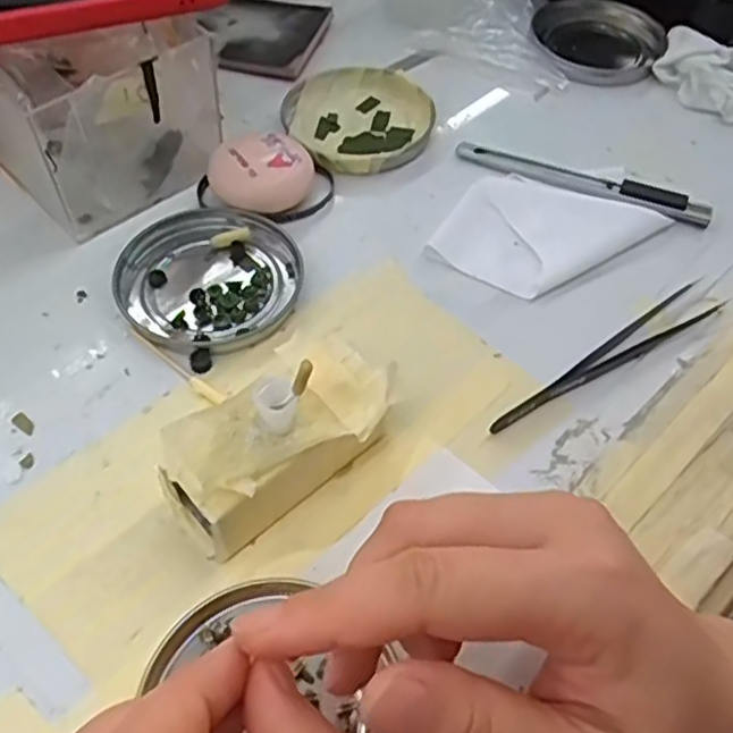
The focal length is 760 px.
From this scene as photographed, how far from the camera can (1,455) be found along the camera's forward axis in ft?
0.927

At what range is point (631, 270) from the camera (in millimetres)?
347

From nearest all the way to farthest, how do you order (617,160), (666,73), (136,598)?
(136,598) → (617,160) → (666,73)

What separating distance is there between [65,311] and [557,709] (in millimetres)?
250

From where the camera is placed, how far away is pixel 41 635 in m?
0.244

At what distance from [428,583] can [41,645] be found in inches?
5.76

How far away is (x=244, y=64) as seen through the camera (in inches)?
16.82

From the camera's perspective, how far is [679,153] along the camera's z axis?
15.58 inches

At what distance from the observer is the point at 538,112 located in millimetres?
412

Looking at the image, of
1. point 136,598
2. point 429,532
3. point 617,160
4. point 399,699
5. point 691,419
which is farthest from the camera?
point 617,160

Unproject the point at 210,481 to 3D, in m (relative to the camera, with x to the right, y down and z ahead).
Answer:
(-0.049, 0.036, 0.238)

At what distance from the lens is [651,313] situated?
330 mm

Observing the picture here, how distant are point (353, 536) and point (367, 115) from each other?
244mm

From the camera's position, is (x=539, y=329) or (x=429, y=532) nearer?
(x=429, y=532)

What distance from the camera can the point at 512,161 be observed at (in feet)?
1.263

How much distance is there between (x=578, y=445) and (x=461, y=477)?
4.8 centimetres

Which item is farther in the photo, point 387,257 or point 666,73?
point 666,73

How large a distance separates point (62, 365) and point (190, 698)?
18.6cm

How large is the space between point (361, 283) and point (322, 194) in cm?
6.7

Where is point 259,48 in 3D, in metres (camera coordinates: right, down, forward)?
(-0.062, -0.183, 0.434)

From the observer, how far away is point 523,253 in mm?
350

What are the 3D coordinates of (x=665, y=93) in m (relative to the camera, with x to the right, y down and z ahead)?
(0.169, -0.154, 0.428)

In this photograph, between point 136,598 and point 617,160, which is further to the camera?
point 617,160
